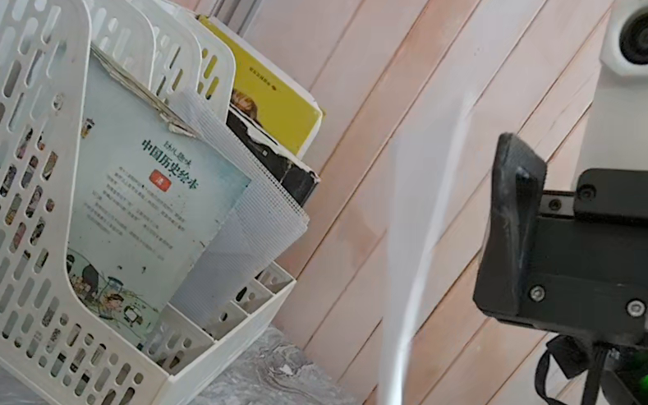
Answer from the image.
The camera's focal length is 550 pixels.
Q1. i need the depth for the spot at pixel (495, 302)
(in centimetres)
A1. 23.9

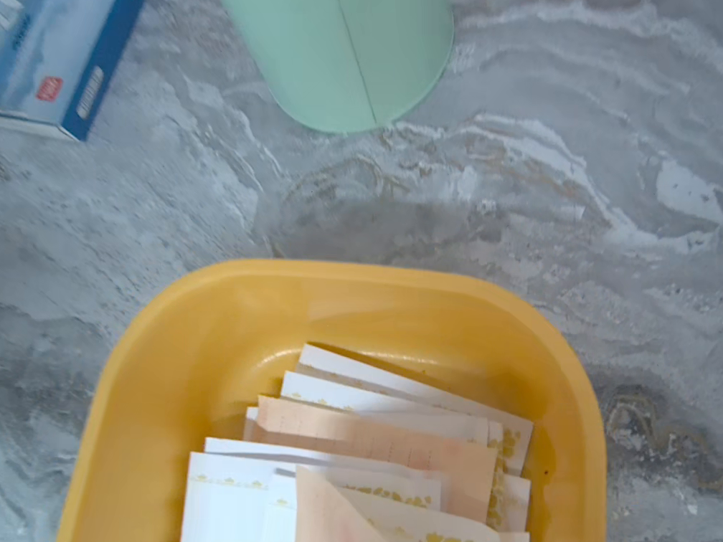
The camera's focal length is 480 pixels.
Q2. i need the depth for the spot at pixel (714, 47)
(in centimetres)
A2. 22.3

